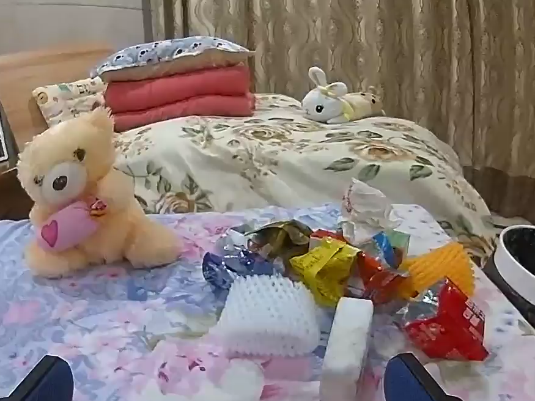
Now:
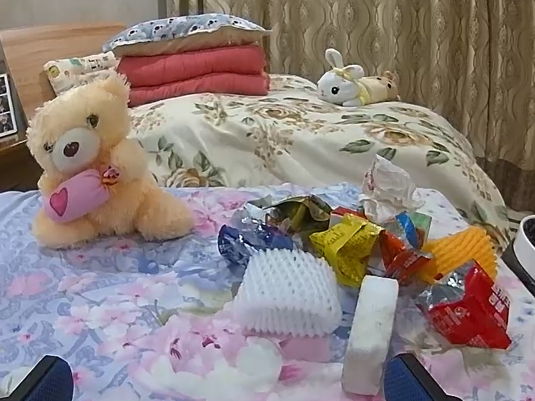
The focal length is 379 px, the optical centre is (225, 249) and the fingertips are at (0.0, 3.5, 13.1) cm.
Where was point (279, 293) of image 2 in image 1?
[259, 317]
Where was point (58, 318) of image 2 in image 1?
[53, 345]
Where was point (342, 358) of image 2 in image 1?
[320, 377]
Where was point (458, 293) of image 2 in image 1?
[433, 309]
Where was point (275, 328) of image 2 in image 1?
[257, 350]
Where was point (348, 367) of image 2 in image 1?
[325, 385]
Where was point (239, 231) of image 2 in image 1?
[222, 258]
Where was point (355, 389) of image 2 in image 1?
out of view
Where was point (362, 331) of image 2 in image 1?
[337, 351]
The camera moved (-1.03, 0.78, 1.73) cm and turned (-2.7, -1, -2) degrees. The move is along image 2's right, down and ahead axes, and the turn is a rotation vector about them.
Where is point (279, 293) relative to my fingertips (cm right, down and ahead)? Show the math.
In image 1: (259, 317)
Lens distortion: small
Corrected for the turn = (259, 317) rotated by (2.7, 1, 2) degrees = (263, 300)
Shift in x = 263 - 279 = -16 px
Pixels from centre = 263 - 225 = 38 px
Depth = (focal length * move right - pixels from centre * move ahead) / shift = (379 * (-1.03) - 38 * 1.73) / (-16) = (-390.37 - 65.74) / (-16) = -456.11 / (-16) = 28.5 cm
Right of the camera = (x - centre x) * depth / focal length = (279 - 225) * 28.5 / 379 = 4.1 cm
Down from the camera = (y - centre y) * depth / focal length = (293 - 249) * 28.5 / 379 = 3.3 cm
Offset = (right, down, depth) - fingertips = (4.1, 3.3, 28.5) - (0.0, 3.5, 13.1) = (4.1, -0.2, 15.4) cm
Between the fingers? no
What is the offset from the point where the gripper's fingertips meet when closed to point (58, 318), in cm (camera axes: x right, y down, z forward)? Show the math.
In image 1: (53, 345)
Lens distortion: too large to triangulate
Depth: about 32.3 cm
Right of the camera: about -15.6 cm
Down from the camera: about 6.5 cm
Offset = (right, down, depth) - fingertips = (-15.6, 6.5, 32.3) - (0.0, 3.5, 13.1) = (-15.6, 3.0, 19.2) cm
Between the fingers? no
